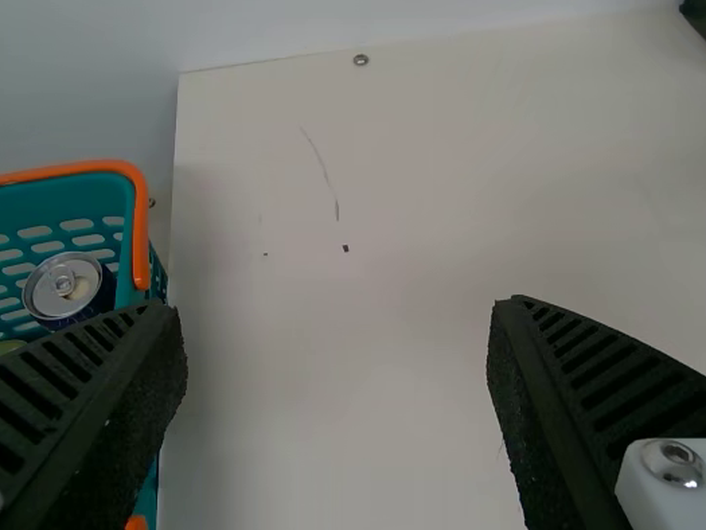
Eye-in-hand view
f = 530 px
Estimate the camera's range to point (109, 288).
=> 15 in
nearer the camera? point (254, 147) or point (340, 459)
=> point (340, 459)
how far away is point (53, 190) from the camera in this shot
=> 15 in
How far off is point (117, 245) from whoever took this picture?
=> 17 in
What's the distance to point (202, 517) from the camera position?
=> 12 in
Tell me the distance from the camera to point (429, 396).
=> 13 in
